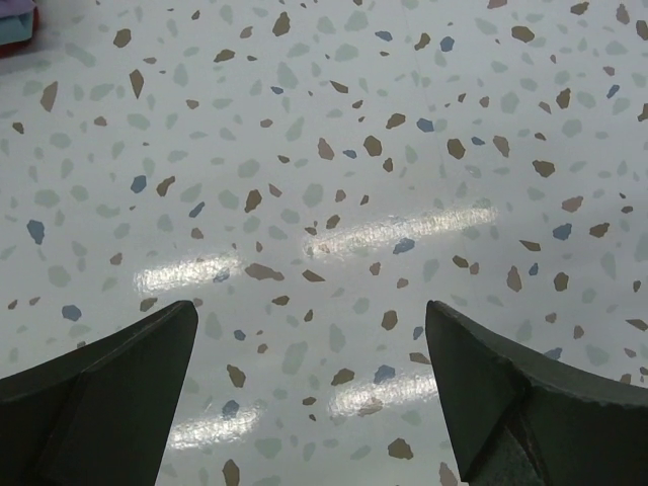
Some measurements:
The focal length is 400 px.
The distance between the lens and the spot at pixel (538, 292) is 319 mm.
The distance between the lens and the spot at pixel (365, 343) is 309 mm.
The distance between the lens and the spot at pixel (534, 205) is 331 mm.
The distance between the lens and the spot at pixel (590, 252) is 326 mm.
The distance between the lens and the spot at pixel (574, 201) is 332 mm.
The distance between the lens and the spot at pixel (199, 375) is 302 mm.
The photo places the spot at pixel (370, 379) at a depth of 305 mm.
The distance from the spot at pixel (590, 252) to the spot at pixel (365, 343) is 204 mm.
